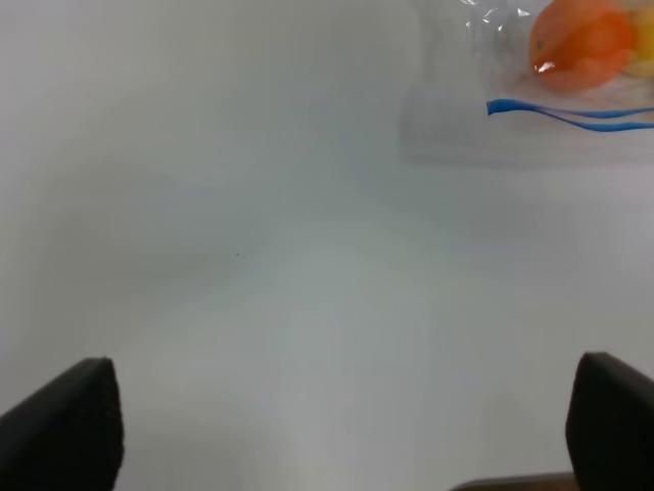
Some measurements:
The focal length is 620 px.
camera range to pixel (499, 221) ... 38.6 centimetres.
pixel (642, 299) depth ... 37.3 centimetres.
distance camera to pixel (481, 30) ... 43.4 centimetres.
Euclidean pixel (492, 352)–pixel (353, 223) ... 11.1 centimetres.
